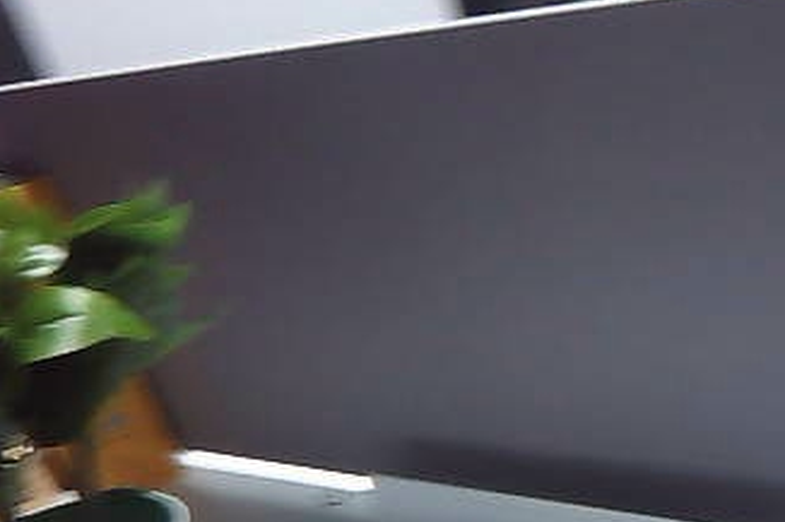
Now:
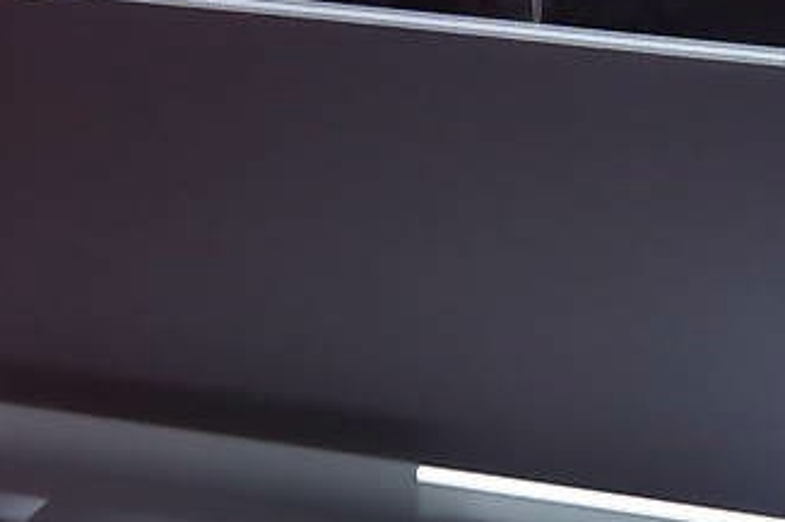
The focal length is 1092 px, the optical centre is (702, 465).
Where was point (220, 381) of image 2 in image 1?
[619, 453]
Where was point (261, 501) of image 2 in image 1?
out of view
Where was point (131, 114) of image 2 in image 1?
[528, 160]
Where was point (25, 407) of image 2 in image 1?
[442, 487]
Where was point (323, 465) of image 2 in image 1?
out of view
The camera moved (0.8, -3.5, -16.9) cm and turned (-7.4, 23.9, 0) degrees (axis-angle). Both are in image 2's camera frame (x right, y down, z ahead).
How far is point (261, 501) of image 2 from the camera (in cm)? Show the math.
Same point in image 1: out of view, so can't triangulate
Depth ≈ 80.6 cm
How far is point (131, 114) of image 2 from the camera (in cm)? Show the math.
Same point in image 1: (528, 160)
Lens distortion: small
Without the rotation = (528, 160) rotated by (7.4, -23.9, 0) degrees = (-32, -73)
Disparity in y = -73 - 114 = -187 px
Pixels from centre = -73 - 465 = -538 px
Depth = (focal length × move down - pixels from centre × move ahead) / disparity = (1092 × (-3.5) - (-538) × (-16.9)) / (-187) = (-3822 - 9092.2) / (-187) = -12914.2 / (-187) = 69.1 cm
